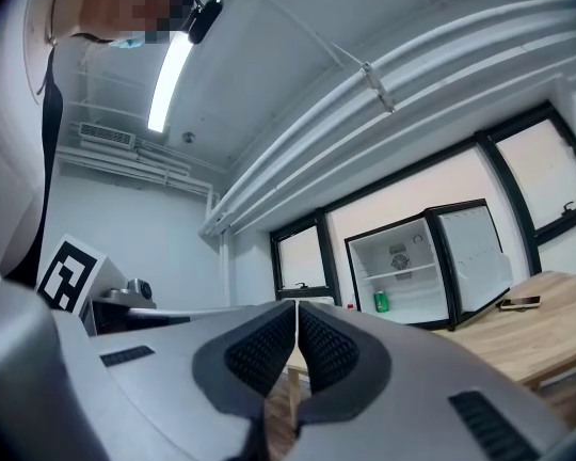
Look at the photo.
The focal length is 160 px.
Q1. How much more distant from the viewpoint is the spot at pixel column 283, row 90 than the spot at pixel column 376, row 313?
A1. Estimated 0.9 m.

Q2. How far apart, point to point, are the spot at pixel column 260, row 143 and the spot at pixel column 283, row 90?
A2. Straight line: 0.8 m.

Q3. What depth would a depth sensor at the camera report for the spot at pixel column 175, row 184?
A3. 2.3 m or so.

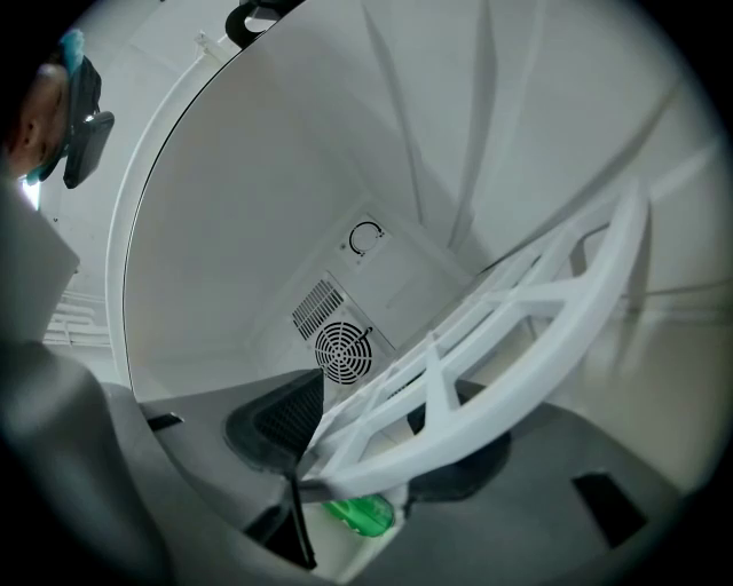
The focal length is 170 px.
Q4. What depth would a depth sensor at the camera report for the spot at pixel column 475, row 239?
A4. 0.1 m or so.

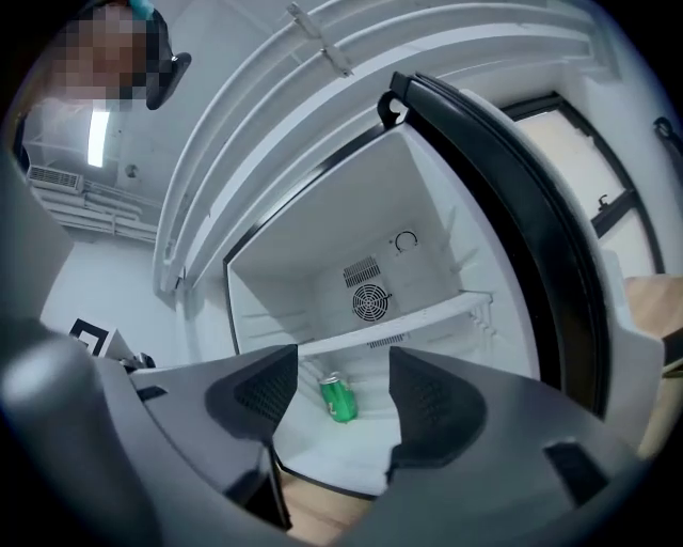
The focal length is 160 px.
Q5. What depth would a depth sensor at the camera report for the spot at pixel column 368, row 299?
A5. 0.3 m or so.

